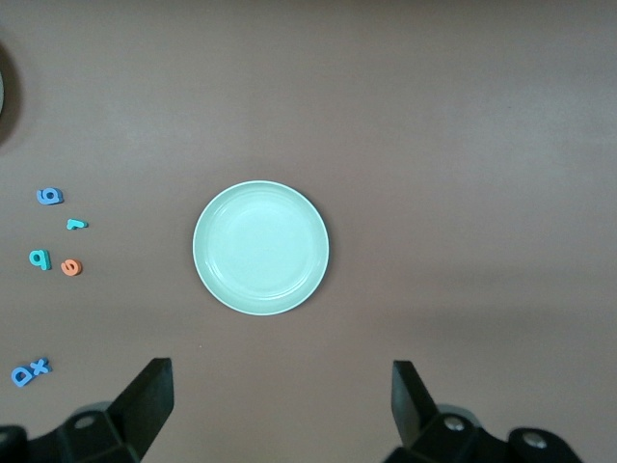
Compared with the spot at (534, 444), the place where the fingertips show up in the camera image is higher.
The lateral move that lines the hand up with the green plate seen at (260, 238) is 6 centimeters to the left.
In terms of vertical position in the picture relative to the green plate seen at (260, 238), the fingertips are further down.
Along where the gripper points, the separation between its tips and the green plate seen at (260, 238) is 40 centimeters.
